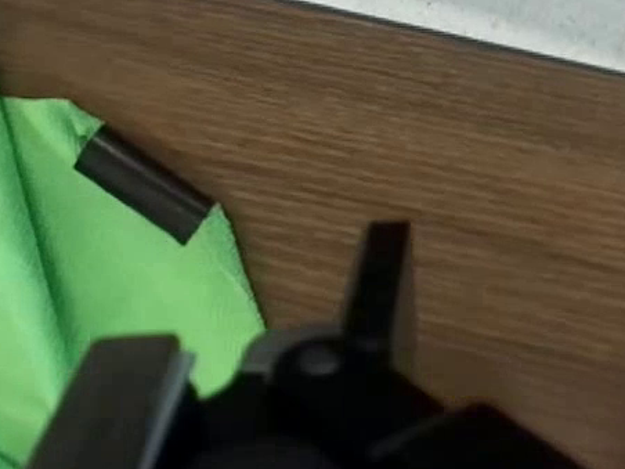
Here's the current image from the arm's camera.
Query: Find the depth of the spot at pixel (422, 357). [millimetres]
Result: About 397 millimetres
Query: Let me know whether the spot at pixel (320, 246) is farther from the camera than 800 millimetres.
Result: No
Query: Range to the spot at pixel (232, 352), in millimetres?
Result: About 398 millimetres
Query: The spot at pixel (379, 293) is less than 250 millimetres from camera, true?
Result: Yes
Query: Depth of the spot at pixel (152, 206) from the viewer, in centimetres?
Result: About 38.4 centimetres
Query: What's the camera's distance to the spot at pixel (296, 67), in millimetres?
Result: About 376 millimetres
